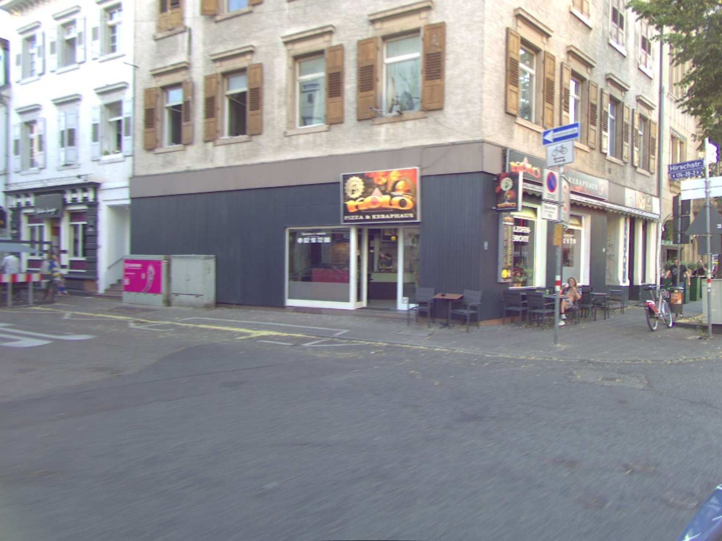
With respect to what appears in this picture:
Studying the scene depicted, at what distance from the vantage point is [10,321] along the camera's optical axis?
11.1m

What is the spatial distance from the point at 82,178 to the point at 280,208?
10082mm

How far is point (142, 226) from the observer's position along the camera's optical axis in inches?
628

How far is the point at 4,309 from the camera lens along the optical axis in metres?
13.7

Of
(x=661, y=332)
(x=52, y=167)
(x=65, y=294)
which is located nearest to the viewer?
(x=661, y=332)

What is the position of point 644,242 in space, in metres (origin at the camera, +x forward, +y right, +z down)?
(17.28, 11.11, -1.05)

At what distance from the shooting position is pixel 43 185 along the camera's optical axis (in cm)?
1862

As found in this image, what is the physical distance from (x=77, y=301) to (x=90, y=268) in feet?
7.32

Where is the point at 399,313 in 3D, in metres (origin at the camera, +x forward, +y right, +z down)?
(11.57, 1.00, 1.06)

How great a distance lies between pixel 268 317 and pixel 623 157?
13316 millimetres

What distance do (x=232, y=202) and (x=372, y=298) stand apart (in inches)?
215

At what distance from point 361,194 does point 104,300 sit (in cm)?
1046

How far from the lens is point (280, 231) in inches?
519

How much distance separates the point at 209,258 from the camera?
14176mm

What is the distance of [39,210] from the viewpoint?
747 inches

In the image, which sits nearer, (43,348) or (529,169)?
(43,348)

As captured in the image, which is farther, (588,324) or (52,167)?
(52,167)

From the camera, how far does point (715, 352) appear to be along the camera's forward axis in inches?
320

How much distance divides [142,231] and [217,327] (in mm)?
7262

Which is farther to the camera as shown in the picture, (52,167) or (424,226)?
(52,167)

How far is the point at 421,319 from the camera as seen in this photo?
1130 centimetres

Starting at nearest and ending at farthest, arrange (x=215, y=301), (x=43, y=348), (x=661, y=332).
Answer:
(x=43, y=348), (x=661, y=332), (x=215, y=301)

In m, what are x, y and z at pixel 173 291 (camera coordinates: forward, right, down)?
(14.55, -6.03, 0.65)
